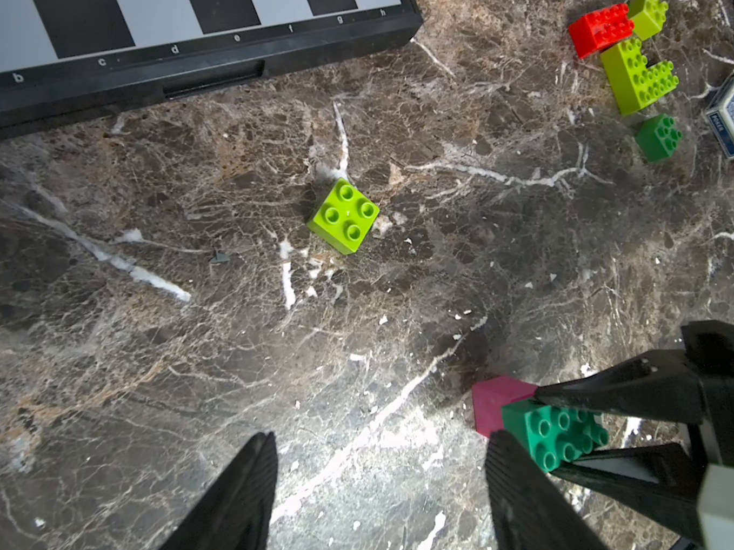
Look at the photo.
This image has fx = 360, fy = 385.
Of the pink lego brick at (501, 391) and the lime square brick at (342, 220), how many sit further right in the photo than the lime square brick at (342, 220): one or none?
one

Does a band rising from the image's bottom edge touch the pink lego brick at (501, 391) before it touches the lime square brick at (342, 220)?
yes

An arm moving in from the image's right side grabs the first object it reaches horizontally. Which is it, the lime square brick at (342, 220) or the pink lego brick at (501, 391)?
the pink lego brick

